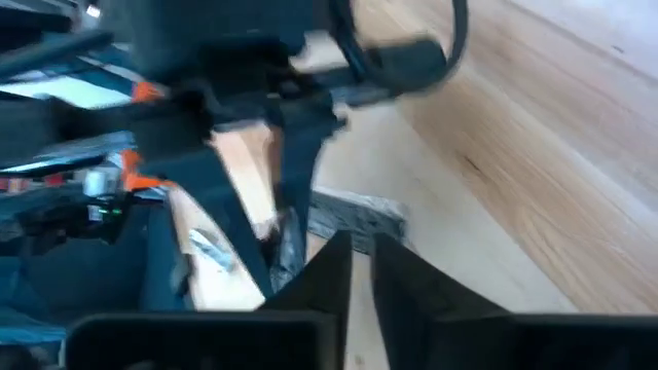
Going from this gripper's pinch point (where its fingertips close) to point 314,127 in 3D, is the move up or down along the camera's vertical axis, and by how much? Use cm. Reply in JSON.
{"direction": "up", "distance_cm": 4.0}

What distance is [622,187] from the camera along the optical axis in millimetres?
125

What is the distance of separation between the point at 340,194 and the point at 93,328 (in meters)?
0.201

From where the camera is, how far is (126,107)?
114 millimetres

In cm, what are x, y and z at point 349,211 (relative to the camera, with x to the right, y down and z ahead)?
(1.2, 1.6, 22.4)

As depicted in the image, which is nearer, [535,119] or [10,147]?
[10,147]

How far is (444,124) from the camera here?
18.1 centimetres

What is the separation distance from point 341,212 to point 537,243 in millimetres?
118

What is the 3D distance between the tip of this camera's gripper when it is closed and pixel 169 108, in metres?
0.081

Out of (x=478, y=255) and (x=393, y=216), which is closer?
(x=478, y=255)

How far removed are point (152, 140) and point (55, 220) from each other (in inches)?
25.15

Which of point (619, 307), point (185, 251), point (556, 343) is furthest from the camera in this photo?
point (185, 251)

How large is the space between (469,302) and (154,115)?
0.110m

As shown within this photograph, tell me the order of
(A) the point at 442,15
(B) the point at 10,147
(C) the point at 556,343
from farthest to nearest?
(A) the point at 442,15, (B) the point at 10,147, (C) the point at 556,343

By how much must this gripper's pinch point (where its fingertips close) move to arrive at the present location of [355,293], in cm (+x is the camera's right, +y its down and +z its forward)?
(0.5, 5.0, 10.6)

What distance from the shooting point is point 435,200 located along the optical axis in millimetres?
181

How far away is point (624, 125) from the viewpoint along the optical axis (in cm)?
12.7

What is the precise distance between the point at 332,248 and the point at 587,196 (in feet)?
0.369

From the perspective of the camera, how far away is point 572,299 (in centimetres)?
13.3

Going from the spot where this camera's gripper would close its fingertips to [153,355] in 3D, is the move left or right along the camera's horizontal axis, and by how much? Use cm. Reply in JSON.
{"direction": "left", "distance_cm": 2.9}

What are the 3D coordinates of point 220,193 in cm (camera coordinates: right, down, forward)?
(-4.2, 0.3, 12.9)

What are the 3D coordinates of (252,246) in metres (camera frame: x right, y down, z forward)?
(-0.032, 0.024, 0.137)

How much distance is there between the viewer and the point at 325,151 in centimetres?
24.9

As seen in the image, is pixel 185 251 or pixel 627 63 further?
pixel 185 251

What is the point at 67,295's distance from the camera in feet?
4.163

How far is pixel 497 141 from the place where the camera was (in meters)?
0.160

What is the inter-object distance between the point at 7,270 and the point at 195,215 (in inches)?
50.78
